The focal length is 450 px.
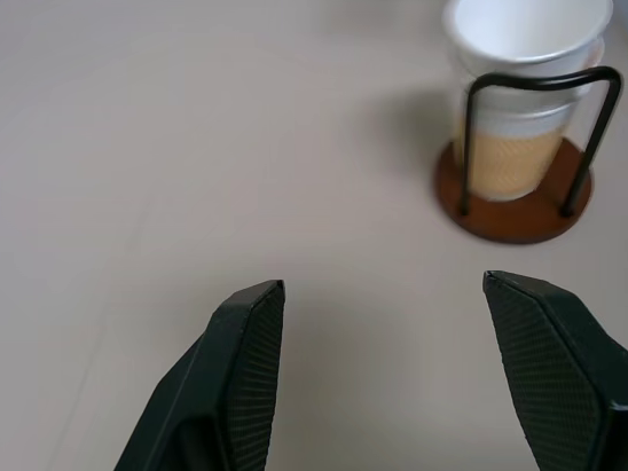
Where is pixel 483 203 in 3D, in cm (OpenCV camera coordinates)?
(11.3, -2.2, 29.8)

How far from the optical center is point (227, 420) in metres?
0.063

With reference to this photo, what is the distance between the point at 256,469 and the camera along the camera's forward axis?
0.245 feet

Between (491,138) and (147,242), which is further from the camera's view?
(147,242)

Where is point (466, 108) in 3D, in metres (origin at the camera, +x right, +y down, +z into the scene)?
(0.082, -0.069, 0.239)

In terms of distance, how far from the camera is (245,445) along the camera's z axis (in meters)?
0.070

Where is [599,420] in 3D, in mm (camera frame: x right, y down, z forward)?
(39, 25, 59)

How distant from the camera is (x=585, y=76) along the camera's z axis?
0.660 ft

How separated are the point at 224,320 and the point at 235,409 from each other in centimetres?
1.6

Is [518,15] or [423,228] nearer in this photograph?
[518,15]

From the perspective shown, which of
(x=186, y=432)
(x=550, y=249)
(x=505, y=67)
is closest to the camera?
(x=186, y=432)

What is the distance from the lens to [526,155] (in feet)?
0.845

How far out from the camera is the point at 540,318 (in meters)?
0.074

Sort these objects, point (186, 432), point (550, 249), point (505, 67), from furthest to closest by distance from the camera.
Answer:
1. point (550, 249)
2. point (505, 67)
3. point (186, 432)

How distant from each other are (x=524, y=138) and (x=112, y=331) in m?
0.299

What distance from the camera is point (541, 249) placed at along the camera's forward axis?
28.3 cm

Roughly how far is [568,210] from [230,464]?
0.275 meters

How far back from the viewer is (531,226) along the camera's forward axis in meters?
0.282

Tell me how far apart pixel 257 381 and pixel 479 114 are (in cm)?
21.0

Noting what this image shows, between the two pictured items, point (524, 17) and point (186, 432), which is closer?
point (186, 432)

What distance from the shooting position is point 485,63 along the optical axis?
21.9 centimetres

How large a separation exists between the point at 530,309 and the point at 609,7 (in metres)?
0.194
